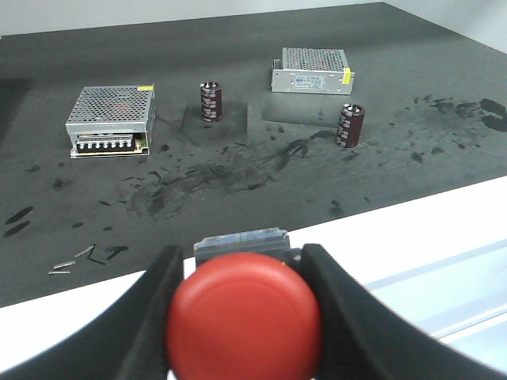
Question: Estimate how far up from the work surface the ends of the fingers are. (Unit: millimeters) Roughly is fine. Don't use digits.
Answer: One hundred ninety-four millimetres.

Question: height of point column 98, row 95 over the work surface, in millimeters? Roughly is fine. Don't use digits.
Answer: Thirty-nine millimetres.

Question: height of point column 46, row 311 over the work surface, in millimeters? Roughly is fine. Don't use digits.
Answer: Twenty-two millimetres.

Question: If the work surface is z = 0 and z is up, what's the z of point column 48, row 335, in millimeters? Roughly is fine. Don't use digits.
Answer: Twenty millimetres.

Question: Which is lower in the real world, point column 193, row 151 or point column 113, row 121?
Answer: Point column 193, row 151.

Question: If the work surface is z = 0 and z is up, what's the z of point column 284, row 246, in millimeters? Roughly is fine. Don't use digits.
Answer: Two hundred millimetres.

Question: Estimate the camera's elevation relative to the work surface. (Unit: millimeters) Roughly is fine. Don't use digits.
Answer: Two hundred ninety-one millimetres.

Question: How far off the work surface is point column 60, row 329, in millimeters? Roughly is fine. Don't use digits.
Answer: Twenty millimetres.

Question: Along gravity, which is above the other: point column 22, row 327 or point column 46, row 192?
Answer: Point column 22, row 327.

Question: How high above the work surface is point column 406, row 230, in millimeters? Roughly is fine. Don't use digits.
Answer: Eighteen millimetres.

